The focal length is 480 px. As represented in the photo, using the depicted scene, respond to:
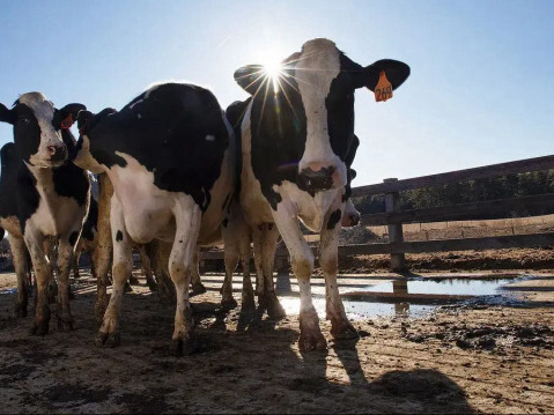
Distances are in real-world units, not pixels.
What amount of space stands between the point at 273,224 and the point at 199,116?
1.81 m

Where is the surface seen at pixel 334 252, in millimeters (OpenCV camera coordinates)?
(503, 394, 4249)

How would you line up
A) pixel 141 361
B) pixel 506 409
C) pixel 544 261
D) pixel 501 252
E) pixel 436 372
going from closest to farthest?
pixel 506 409 < pixel 436 372 < pixel 141 361 < pixel 544 261 < pixel 501 252

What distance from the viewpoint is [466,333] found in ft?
11.7

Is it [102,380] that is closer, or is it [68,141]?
[102,380]

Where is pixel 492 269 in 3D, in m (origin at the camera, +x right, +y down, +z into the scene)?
(3.92, 1.14, 9.01)

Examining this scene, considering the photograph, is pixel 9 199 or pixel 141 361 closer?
pixel 141 361

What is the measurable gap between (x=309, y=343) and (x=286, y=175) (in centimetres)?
140

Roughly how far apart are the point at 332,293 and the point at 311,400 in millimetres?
1718

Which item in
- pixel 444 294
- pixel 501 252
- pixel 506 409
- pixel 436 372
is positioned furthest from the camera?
pixel 501 252

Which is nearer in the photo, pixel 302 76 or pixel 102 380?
pixel 102 380

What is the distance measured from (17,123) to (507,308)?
208 inches

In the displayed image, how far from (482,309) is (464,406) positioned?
260cm

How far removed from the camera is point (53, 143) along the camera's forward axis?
4623mm

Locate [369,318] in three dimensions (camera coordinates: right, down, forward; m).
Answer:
(0.85, 1.03, 4.52)

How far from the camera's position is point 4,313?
6.35 meters

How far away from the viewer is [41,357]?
3482 millimetres

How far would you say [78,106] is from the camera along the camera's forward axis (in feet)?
17.3

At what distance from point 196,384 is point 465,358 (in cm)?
159

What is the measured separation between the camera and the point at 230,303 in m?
5.92

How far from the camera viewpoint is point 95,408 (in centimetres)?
230

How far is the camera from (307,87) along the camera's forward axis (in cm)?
377

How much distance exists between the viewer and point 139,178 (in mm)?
3892
